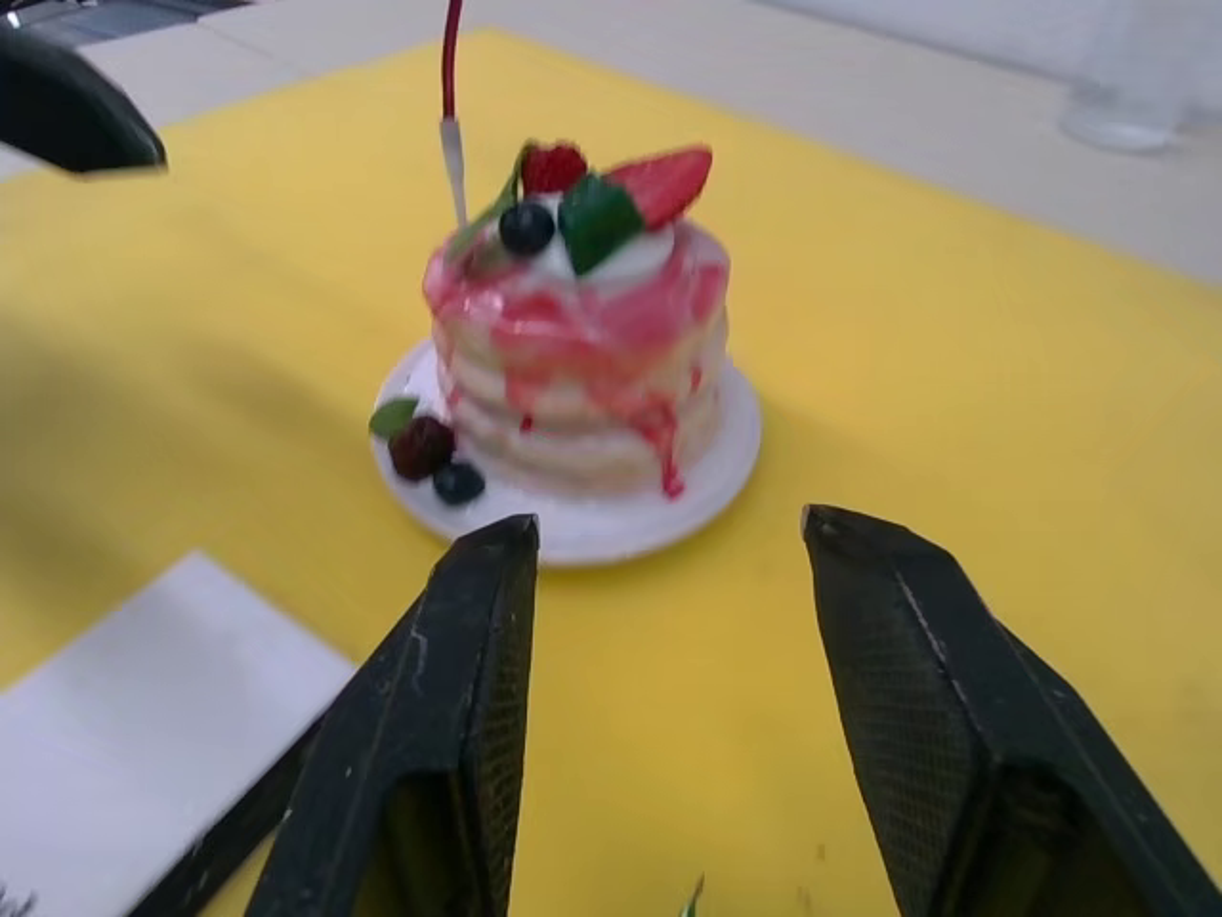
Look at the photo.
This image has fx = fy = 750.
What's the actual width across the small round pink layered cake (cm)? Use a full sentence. The small round pink layered cake has a width of 7.8 cm.
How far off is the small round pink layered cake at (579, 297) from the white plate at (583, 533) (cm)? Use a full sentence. The Euclidean distance from the white plate at (583, 533) to the small round pink layered cake at (579, 297) measures 6.4 cm.
